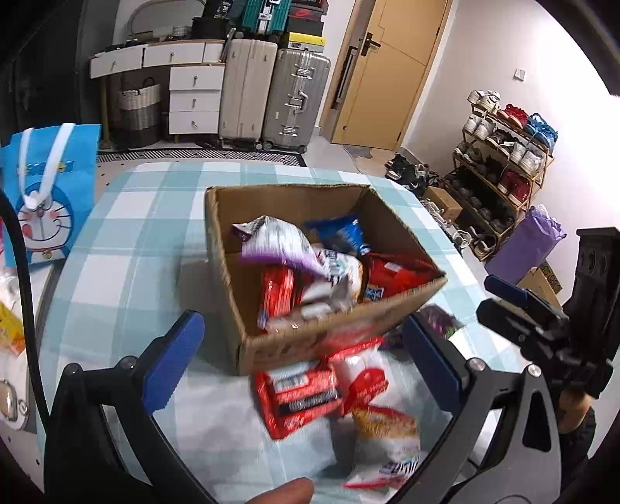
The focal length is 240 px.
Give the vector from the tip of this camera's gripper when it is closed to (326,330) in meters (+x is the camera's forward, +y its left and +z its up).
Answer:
(0.054, -0.019, -0.035)

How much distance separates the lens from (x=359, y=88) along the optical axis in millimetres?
2096

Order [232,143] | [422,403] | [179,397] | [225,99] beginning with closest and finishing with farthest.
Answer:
[179,397] → [422,403] → [225,99] → [232,143]

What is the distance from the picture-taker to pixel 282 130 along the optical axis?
175.8cm

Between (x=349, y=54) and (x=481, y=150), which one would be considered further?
(x=349, y=54)

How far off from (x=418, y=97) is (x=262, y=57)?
2003 mm

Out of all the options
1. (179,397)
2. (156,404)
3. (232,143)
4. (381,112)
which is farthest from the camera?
(381,112)

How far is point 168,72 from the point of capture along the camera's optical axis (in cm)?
127.5

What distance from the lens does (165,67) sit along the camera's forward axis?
1226 mm

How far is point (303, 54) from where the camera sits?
1302 millimetres

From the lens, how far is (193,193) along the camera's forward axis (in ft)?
1.48

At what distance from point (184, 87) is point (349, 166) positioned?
62.36 inches

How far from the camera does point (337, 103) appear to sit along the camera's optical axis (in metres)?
2.26

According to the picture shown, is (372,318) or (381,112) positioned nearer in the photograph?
(372,318)

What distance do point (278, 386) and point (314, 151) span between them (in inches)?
85.55

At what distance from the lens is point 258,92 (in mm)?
1463

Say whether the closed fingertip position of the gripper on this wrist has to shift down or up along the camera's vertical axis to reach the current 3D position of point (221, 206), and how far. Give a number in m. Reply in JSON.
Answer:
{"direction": "up", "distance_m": 0.083}

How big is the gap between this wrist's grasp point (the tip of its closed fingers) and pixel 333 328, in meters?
0.07

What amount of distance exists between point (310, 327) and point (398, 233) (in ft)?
0.67

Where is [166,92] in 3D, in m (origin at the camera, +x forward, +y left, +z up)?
(1.427, 1.126, 1.259)

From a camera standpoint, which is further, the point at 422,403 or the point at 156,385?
the point at 422,403

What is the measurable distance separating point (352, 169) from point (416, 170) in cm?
69.6

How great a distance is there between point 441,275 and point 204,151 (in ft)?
6.32

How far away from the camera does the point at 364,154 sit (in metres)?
2.46

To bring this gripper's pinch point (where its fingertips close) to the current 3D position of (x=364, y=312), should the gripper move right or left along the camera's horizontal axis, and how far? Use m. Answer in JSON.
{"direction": "right", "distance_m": 0.051}

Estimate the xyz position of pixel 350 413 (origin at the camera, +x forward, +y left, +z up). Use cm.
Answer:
(23.1, -5.7, -20.3)

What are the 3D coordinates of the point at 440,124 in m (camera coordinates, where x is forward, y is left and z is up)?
(2.167, -1.574, 1.391)
